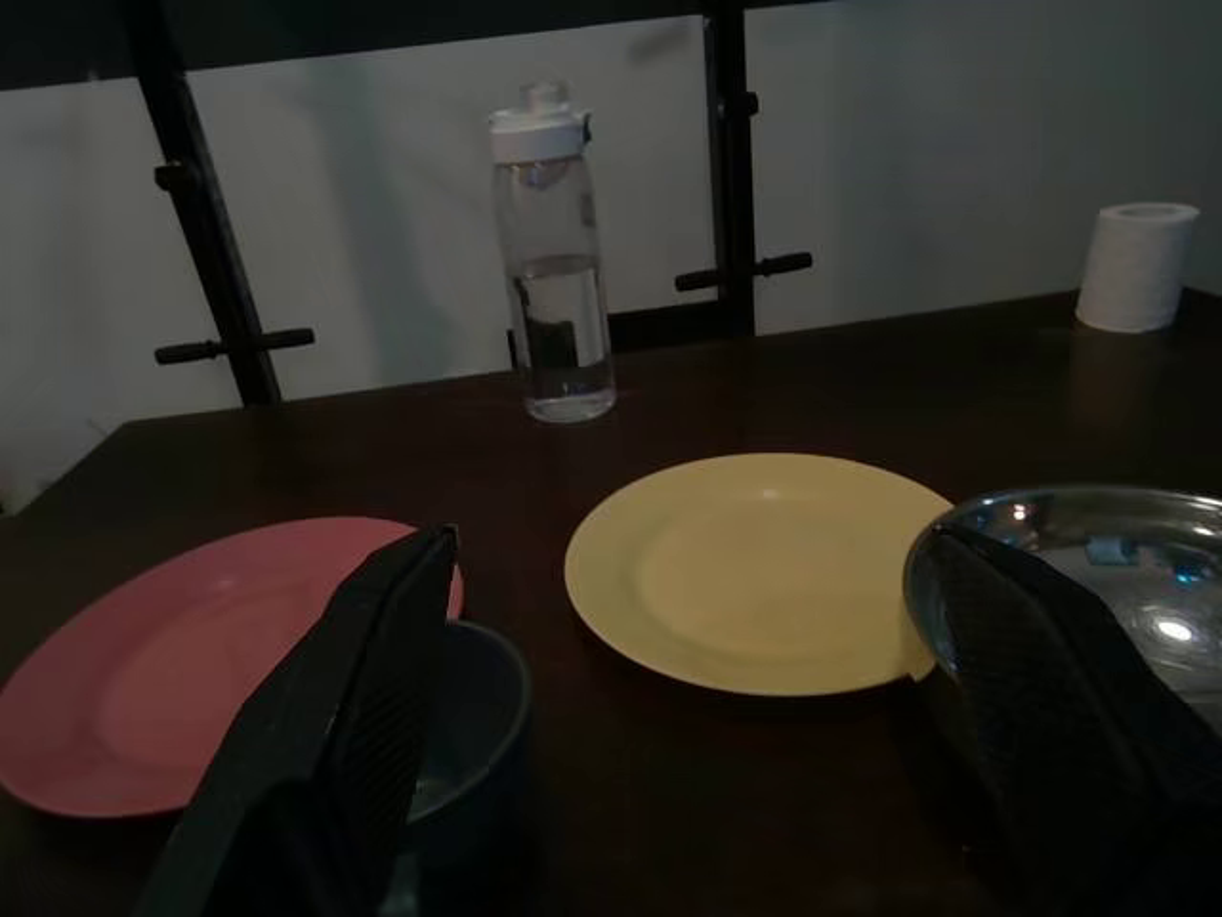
Query: Guess the length of the paper roll.
Result: ~10.7 cm
Query: Depth of the paper roll from the viewer?
Result: ~62.7 cm
